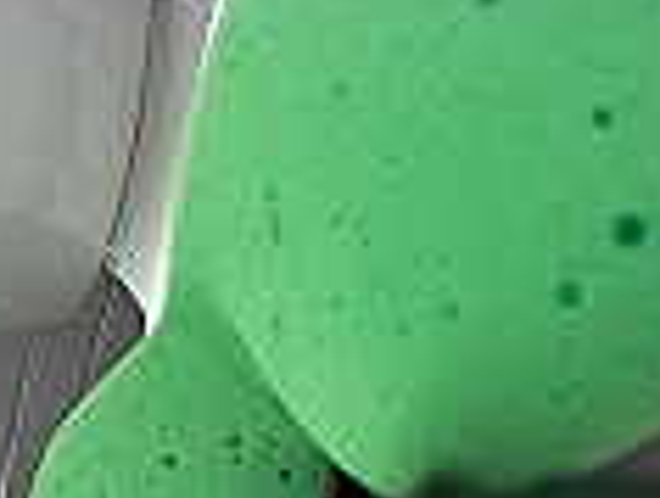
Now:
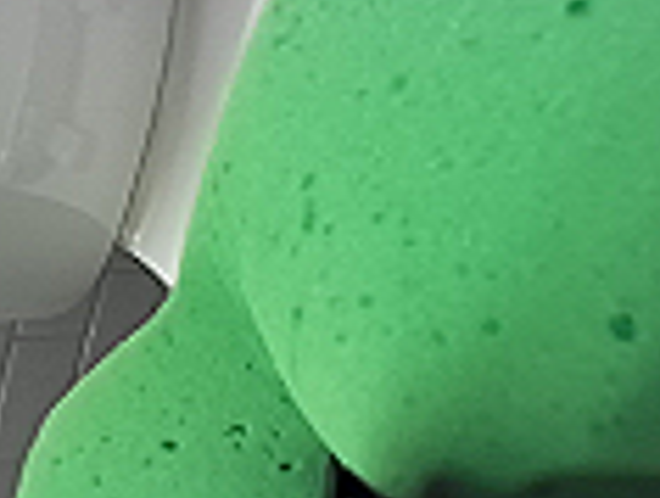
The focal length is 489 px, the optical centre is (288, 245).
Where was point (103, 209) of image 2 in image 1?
[93, 236]
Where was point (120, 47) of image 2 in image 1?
[106, 106]
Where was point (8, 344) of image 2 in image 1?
[30, 333]
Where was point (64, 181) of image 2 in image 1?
[61, 216]
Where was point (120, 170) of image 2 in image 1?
[109, 205]
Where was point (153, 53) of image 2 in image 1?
[135, 108]
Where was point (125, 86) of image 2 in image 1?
[111, 137]
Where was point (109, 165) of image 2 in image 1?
[99, 201]
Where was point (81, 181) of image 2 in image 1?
[75, 215]
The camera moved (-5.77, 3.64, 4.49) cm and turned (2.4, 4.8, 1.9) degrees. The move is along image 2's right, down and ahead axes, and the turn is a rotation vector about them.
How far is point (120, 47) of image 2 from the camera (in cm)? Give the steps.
In image 1: (106, 106)
Lens distortion: small
Without the rotation = (106, 106) rotated by (-2.4, -4.8, -1.9) degrees = (56, 130)
Shift in y = 130 - 47 = 83 px
Pixels from centre = 130 - 245 = -115 px
Depth = (focal length * move down - pixels from centre * move ahead) / shift = (489 * 3.64 - (-115) * 4.49) / 83 = (1779.96 - (-516.35)) / 83 = 2296.31 / 83 = 27.7 cm
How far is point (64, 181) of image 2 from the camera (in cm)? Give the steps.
In image 1: (61, 216)
Lens distortion: small
Without the rotation = (61, 216) rotated by (-2.4, -4.8, -1.9) degrees = (9, 244)
Shift in y = 244 - 181 = 63 px
Pixels from centre = 244 - 245 = -1 px
Depth = (focal length * move down - pixels from centre * move ahead) / shift = (489 * 3.64 - (-1) * 4.49) / 63 = (1779.96 - (-4.49)) / 63 = 1784.45 / 63 = 28.3 cm
